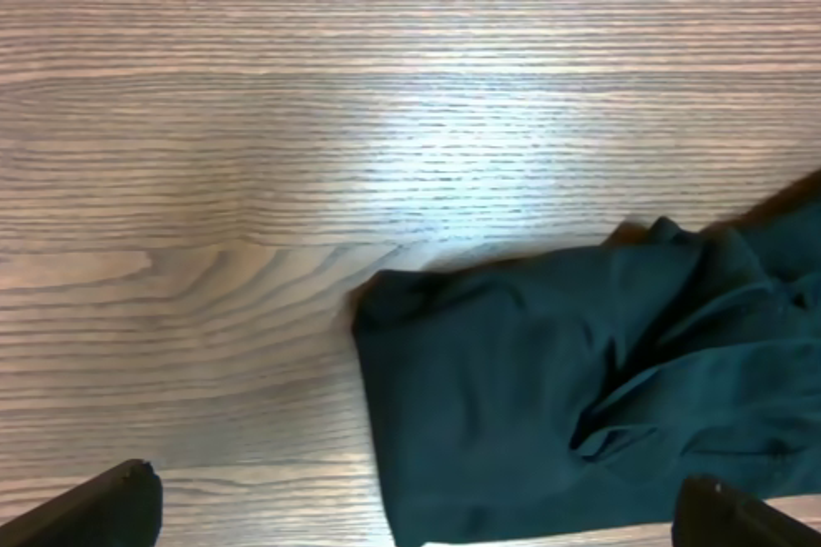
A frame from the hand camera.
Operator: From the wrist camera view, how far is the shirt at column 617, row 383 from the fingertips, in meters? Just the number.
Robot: 0.24
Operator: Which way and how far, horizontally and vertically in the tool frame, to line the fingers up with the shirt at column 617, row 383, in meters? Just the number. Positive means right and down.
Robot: [0.11, 0.11]
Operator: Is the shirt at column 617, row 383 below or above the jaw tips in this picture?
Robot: above
